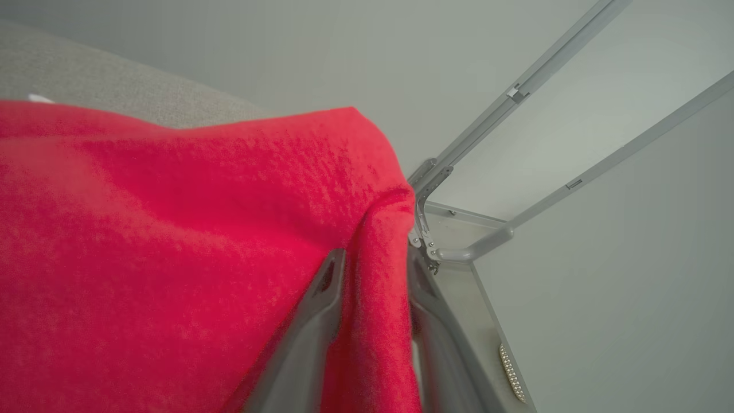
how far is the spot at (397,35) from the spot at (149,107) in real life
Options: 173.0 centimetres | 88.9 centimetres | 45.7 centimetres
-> 45.7 centimetres
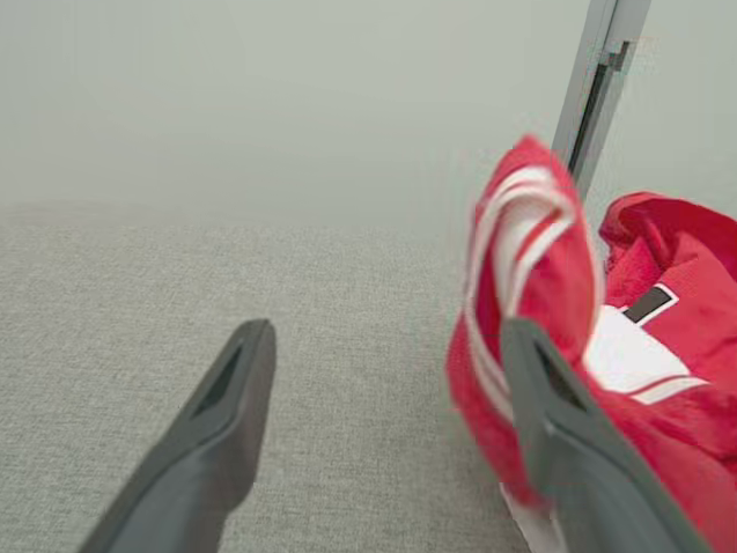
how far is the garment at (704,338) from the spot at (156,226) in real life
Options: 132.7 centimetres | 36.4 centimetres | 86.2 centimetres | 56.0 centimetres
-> 36.4 centimetres
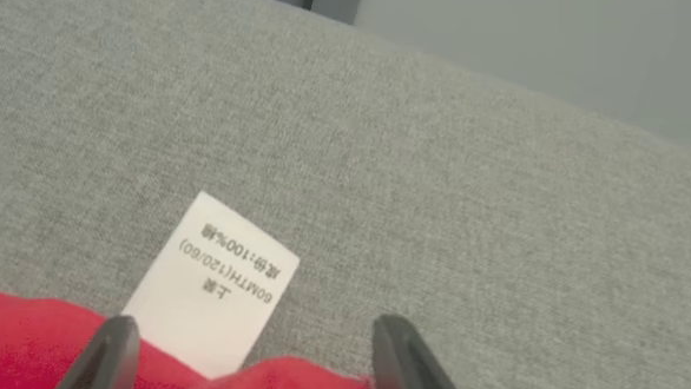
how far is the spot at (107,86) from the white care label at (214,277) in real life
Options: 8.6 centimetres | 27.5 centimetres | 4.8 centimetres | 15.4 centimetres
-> 8.6 centimetres
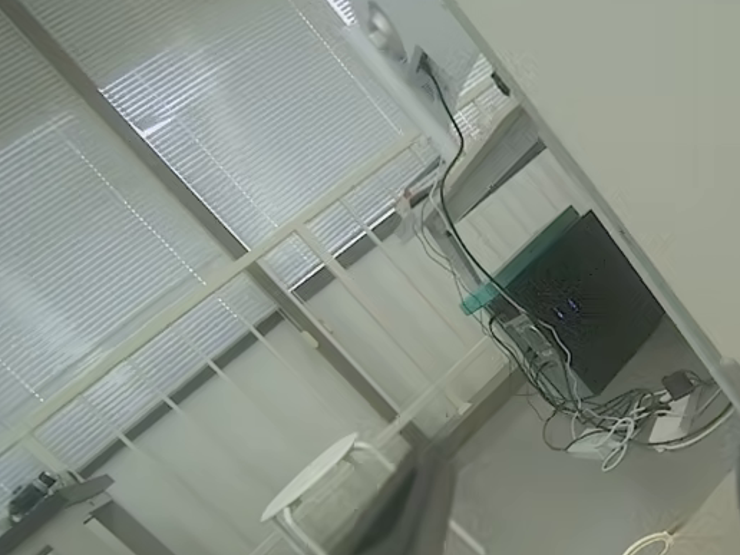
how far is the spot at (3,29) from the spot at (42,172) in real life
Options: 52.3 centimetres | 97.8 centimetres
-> 52.3 centimetres
